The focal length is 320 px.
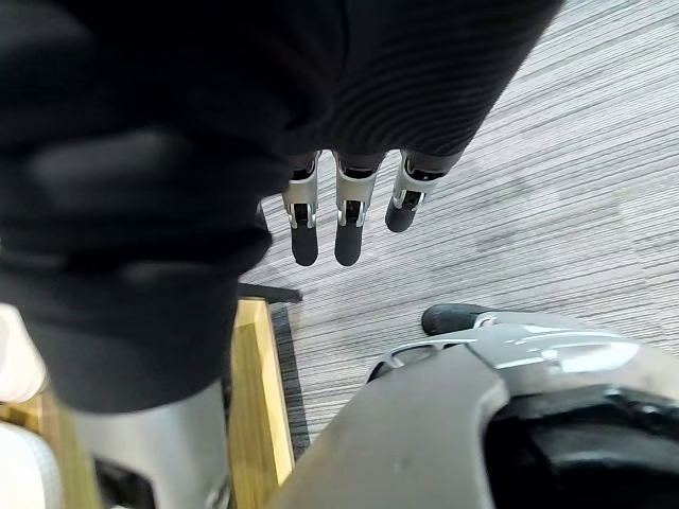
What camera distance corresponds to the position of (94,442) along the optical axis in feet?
0.179

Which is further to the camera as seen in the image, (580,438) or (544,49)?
(544,49)

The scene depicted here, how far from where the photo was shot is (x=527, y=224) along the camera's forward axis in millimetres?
488

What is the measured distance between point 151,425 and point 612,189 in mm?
595

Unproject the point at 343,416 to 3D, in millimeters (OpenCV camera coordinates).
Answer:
(4, 44, 94)

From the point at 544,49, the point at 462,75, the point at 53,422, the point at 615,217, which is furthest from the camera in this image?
the point at 544,49

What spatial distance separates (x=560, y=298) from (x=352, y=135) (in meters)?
0.504

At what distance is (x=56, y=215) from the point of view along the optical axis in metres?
0.041

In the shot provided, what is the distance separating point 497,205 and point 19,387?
603 millimetres

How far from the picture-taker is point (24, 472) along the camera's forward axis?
22.8 cm

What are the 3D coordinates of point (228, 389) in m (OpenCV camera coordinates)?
(-0.023, 0.028, 0.072)

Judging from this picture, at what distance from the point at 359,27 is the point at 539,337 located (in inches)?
5.87

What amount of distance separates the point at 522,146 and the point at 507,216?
0.113m

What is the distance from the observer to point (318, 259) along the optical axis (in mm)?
646

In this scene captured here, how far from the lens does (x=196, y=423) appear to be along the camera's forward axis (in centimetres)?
6.1

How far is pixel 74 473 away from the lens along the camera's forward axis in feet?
0.850

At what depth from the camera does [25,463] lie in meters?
0.232

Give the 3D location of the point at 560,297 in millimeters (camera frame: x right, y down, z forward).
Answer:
(333, 42, 460)

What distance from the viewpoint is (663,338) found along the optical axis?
15.91 inches

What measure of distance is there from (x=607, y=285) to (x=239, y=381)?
1.939 feet

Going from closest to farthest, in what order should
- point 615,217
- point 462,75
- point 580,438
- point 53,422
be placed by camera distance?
point 462,75 < point 580,438 < point 53,422 < point 615,217

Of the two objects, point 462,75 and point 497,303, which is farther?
point 497,303

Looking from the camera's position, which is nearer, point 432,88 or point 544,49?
point 432,88
